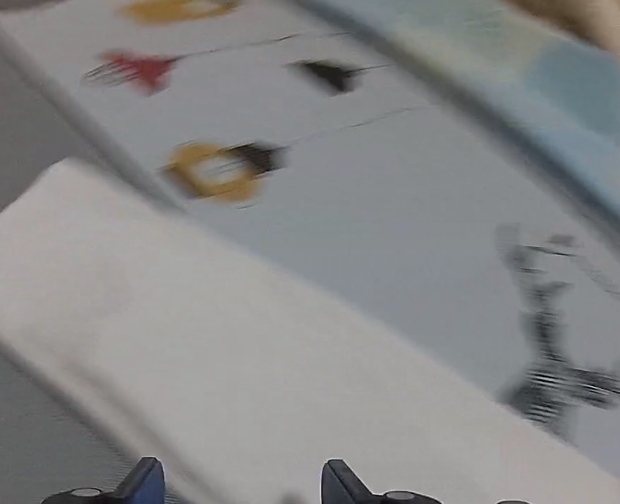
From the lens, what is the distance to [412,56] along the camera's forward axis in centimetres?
55.4

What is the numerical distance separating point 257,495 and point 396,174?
0.259 m

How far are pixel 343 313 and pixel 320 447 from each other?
0.079 metres

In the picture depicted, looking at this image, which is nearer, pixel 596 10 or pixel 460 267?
pixel 460 267

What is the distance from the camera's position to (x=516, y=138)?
507 mm

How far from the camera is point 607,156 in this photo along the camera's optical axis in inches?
19.60

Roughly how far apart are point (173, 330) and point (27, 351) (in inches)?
2.79

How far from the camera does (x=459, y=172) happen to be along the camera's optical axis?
1.375ft

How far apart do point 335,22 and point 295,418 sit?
0.492 m

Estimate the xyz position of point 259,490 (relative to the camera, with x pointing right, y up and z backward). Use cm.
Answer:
(-1.9, -9.8, -19.9)

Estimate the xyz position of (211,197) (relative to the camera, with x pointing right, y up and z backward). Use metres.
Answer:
(-0.058, 0.034, -0.313)

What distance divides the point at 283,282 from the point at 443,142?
0.781ft

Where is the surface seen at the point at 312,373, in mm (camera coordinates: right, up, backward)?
(2, -58, -247)

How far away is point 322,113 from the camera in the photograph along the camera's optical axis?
0.417 m

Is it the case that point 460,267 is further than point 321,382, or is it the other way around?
point 460,267

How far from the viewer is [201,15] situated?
50.6 cm

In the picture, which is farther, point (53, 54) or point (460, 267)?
point (53, 54)

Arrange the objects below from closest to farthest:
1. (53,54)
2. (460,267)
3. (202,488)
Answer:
(202,488)
(460,267)
(53,54)

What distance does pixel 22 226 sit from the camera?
260 mm

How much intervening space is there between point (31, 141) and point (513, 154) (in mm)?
414

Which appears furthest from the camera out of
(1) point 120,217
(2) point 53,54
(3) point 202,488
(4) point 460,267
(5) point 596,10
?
(5) point 596,10

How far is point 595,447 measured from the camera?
26.8cm

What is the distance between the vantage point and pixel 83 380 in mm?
210
